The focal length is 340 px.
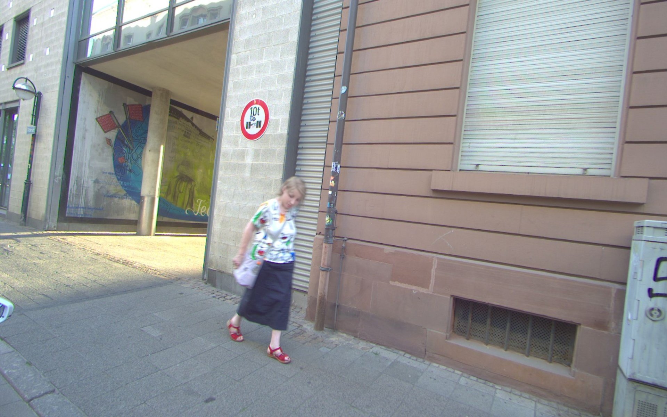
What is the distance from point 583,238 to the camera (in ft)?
9.39

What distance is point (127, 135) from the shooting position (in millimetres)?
10027

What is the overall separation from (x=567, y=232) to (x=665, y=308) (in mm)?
809

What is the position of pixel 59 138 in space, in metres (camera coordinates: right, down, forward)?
(-6.97, -1.93, 8.67)

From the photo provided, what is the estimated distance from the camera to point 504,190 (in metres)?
3.13

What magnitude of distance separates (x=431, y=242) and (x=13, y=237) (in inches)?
364

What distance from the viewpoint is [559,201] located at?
2.96m

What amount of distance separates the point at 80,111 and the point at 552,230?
10.9m

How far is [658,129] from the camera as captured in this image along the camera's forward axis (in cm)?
265

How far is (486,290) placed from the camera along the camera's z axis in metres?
3.17

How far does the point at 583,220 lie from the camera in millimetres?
2864

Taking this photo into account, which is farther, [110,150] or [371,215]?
[110,150]

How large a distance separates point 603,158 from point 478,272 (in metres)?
1.45

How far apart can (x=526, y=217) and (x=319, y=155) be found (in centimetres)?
258

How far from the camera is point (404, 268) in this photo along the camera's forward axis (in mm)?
3600

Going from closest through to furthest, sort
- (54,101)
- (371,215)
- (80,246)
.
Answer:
(371,215) < (80,246) < (54,101)

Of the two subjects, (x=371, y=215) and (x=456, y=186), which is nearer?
(x=456, y=186)

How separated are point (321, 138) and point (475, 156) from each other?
1.96 m

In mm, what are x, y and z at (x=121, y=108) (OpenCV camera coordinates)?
(-6127, -3001, 9830)

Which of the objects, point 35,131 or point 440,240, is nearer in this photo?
point 440,240

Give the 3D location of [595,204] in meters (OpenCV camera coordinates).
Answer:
(2.15, -0.11, 2.82)

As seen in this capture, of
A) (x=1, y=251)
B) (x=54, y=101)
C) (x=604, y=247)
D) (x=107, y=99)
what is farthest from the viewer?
(x=107, y=99)

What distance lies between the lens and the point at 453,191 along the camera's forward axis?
336 centimetres
